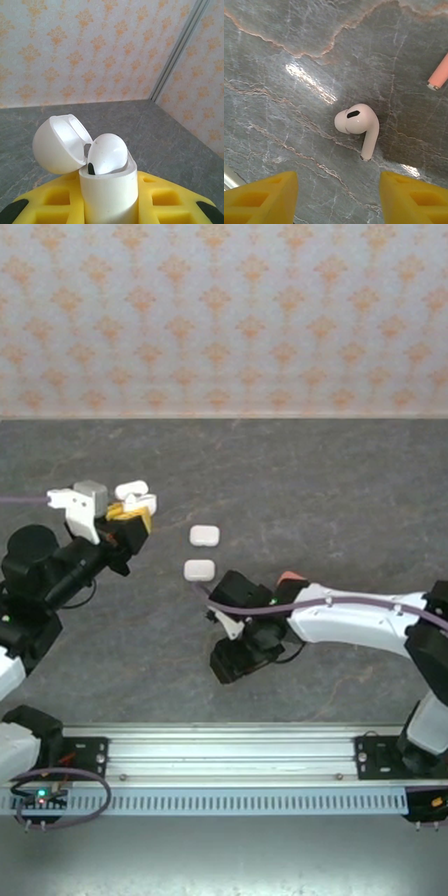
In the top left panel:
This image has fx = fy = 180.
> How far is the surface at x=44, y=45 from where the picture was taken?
About 51.8 centimetres
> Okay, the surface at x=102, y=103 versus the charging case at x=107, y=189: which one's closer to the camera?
The charging case at x=107, y=189
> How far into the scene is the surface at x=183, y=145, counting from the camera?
About 68.2 centimetres
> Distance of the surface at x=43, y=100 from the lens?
About 61.9 centimetres
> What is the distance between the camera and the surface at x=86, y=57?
About 62.0 centimetres
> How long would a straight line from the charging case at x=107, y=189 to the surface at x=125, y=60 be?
About 70.8 centimetres
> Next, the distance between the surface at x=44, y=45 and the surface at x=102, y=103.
About 31.0 centimetres
